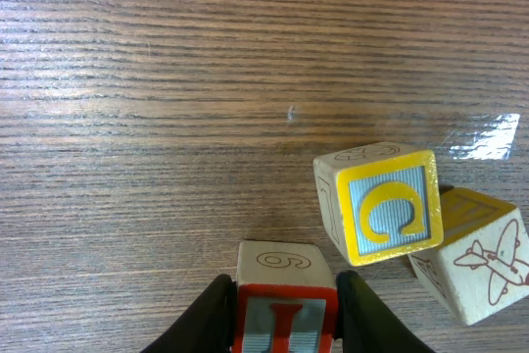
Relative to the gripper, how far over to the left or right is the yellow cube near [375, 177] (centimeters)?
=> Estimate: 2.5 cm right.
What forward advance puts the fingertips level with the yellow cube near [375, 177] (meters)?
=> Close to 0.008 m.
